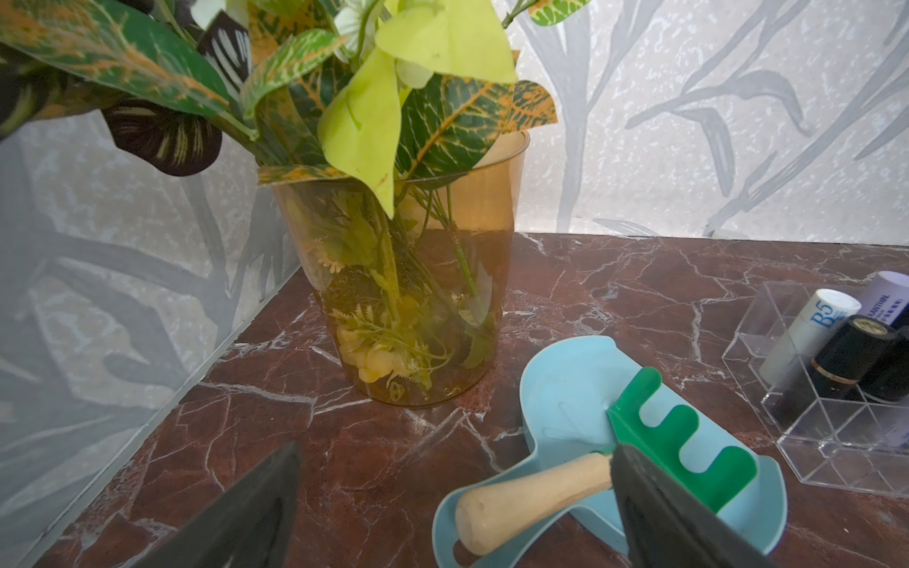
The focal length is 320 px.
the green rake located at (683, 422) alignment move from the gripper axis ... 14 cm to the right and 7 cm down
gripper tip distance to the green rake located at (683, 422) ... 17 cm
